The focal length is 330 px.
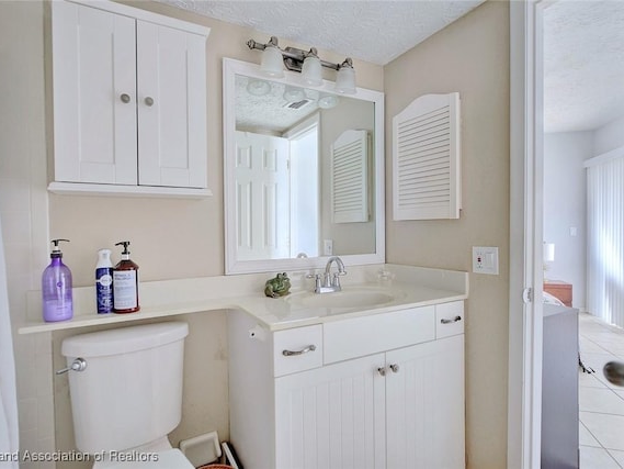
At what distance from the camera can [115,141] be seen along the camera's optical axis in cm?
119

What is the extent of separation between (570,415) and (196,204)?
1947 millimetres

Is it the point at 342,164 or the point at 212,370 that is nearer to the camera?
the point at 212,370

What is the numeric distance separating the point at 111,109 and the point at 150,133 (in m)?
0.14

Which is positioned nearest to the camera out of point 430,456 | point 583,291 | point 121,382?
point 121,382

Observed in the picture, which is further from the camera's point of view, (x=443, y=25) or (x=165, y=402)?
(x=443, y=25)

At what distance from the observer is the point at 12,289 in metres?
1.17

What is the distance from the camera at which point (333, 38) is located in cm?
168

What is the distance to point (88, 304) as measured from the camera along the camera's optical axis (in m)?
1.28

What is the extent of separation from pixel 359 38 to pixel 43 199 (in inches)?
62.1

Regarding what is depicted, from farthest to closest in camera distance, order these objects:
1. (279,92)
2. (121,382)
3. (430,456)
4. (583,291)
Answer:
1. (583,291)
2. (279,92)
3. (430,456)
4. (121,382)

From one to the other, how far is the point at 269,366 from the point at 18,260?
976 mm

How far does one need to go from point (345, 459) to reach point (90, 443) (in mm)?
890

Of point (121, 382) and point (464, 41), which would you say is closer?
point (121, 382)

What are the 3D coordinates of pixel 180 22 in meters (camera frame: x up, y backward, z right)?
(0.83, -1.29, -0.51)

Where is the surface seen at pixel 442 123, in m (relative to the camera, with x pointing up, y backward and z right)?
(0.52, -1.57, 0.61)

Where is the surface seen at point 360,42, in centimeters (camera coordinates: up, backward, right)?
(99, -172, 25)

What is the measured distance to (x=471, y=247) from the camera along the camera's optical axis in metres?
1.51

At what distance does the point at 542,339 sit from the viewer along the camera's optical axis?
4.30 feet

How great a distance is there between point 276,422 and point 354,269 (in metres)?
1.00

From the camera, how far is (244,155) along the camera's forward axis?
1.61 meters

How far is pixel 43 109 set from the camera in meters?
1.23

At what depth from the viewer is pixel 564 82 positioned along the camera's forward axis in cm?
258
